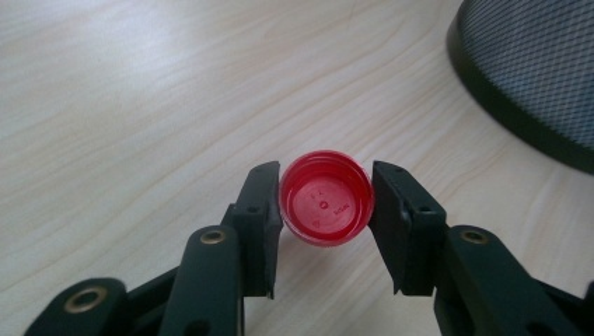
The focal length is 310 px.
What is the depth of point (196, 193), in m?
0.141
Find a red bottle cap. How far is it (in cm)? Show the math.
Pixel: (325, 198)
Edges: (327, 150), (327, 245)
Size in the image = 245 - 150 = 95 px
Actual size ≈ 2.9 cm
Distance = focal length * actual size / size in the image = 310 * 2.9 / 95 = 9.5 cm
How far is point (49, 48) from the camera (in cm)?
17.3
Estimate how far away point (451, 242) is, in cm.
6.7
